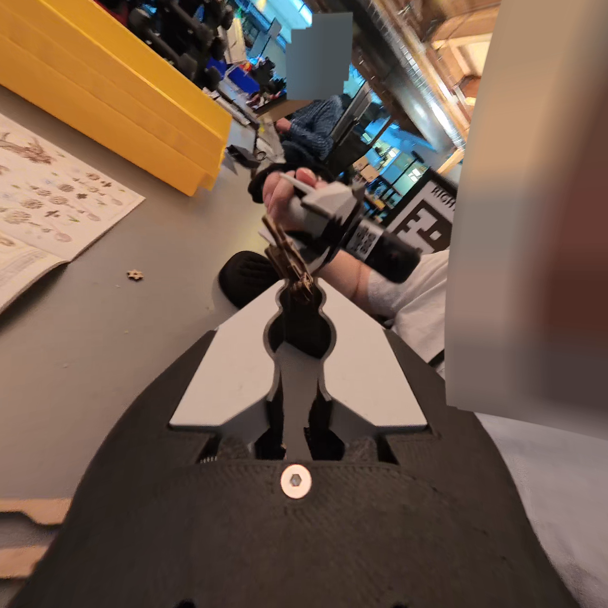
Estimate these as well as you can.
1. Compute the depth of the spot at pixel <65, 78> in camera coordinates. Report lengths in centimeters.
about 28.4 centimetres
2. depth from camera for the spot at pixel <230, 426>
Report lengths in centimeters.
about 6.5 centimetres
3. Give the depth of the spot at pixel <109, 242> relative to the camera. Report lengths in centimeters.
about 24.1 centimetres
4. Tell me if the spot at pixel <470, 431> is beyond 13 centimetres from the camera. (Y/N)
N
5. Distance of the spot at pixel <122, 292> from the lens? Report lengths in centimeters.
about 21.4 centimetres
